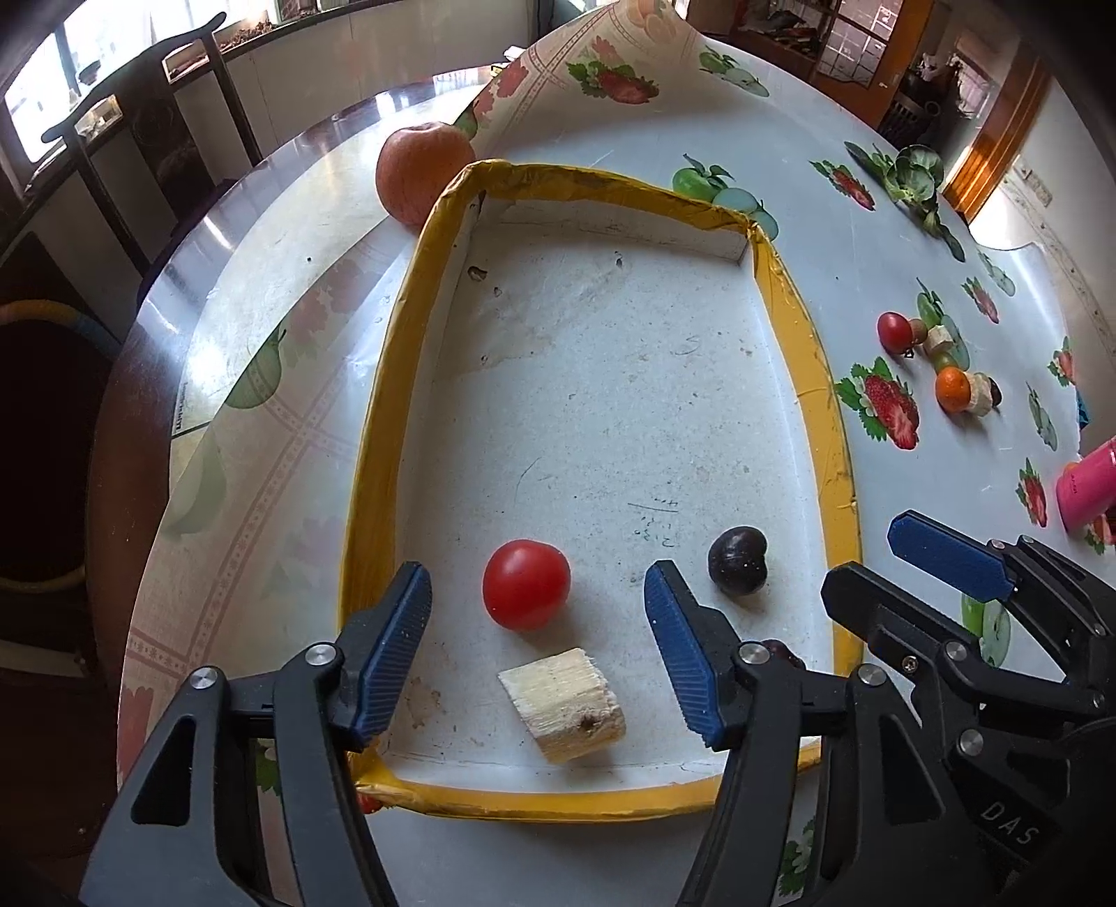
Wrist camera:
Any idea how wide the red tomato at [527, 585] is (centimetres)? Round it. About 3 cm.
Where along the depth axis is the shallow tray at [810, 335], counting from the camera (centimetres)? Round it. 18 cm, roughly.
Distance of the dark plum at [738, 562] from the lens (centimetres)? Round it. Around 15 cm.
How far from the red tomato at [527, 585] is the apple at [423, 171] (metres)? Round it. I'd say 0.24 m.
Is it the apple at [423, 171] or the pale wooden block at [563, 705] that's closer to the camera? The pale wooden block is the nearer one.
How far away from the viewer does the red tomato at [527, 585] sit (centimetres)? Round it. Maybe 14 cm.
